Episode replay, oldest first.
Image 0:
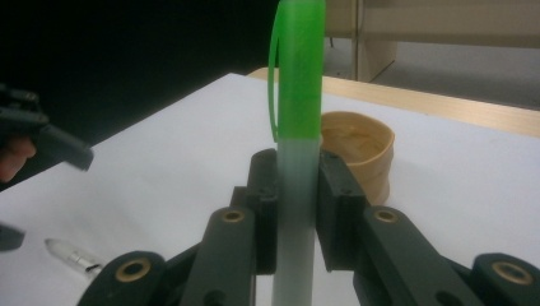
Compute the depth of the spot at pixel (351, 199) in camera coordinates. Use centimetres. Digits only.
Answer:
7.2
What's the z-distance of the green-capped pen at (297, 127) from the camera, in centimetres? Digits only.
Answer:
8.3
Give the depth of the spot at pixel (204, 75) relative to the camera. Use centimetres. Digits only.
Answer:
103.7
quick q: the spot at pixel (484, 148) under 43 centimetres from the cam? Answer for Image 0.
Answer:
yes
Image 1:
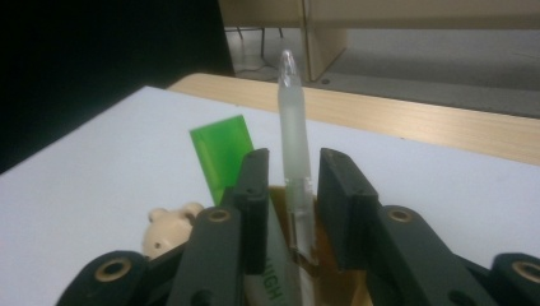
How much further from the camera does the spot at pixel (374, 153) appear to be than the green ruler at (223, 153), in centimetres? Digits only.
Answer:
16.0
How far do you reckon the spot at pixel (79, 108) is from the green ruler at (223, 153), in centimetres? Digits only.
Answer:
84.5
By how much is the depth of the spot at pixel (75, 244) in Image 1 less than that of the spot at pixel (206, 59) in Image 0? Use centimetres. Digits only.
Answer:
79.9
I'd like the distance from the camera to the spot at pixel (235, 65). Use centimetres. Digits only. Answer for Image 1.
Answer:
213.7
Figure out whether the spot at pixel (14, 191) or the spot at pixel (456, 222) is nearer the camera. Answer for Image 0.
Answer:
spot at pixel (456, 222)
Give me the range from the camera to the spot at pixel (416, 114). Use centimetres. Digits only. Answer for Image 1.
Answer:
31.8
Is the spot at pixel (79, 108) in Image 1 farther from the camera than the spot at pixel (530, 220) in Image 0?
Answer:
yes
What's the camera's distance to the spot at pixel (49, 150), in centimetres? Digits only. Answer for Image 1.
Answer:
35.3
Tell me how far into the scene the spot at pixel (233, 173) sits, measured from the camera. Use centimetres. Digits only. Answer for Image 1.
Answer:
9.1
